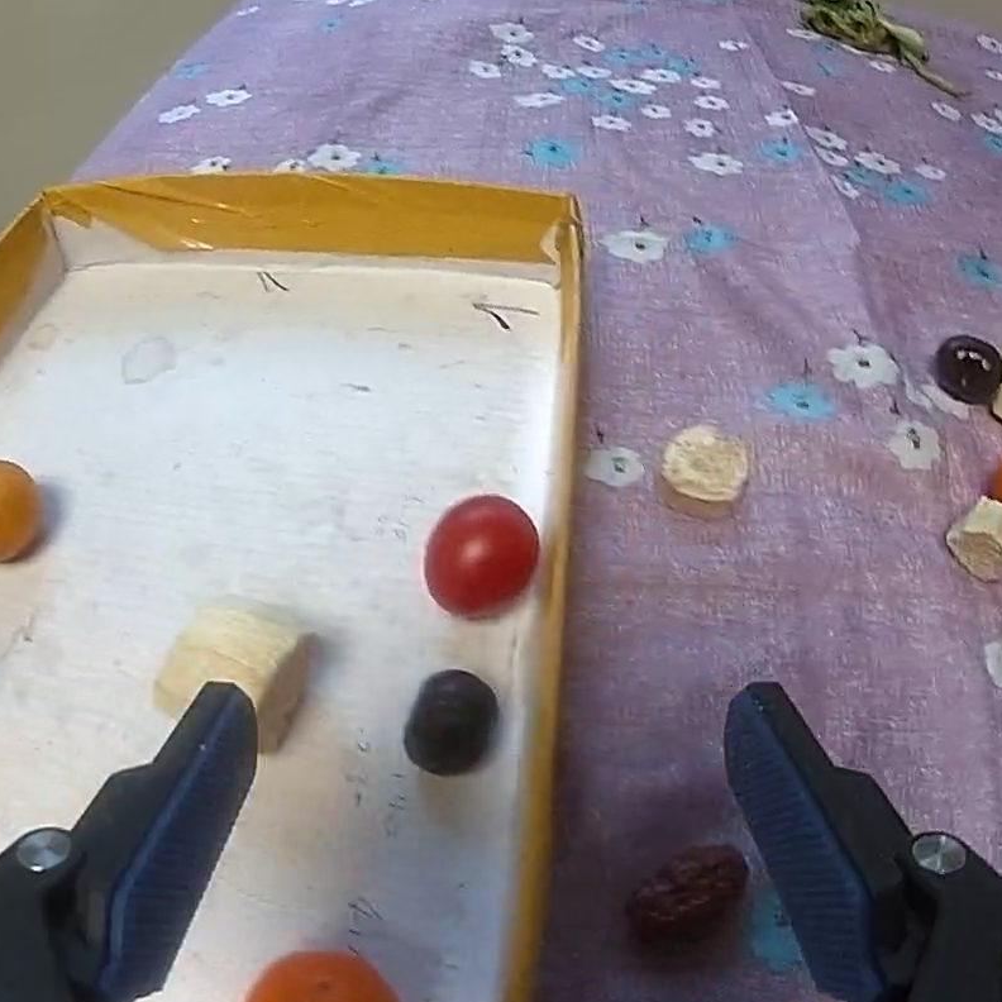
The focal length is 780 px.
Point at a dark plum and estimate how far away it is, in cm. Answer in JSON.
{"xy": [451, 723], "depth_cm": 17.3}
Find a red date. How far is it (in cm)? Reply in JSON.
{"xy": [687, 890], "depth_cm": 15.4}
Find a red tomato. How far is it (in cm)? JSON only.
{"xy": [482, 554], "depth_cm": 19.4}
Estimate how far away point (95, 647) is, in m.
0.201
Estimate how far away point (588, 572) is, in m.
0.220
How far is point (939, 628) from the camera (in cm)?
20.2
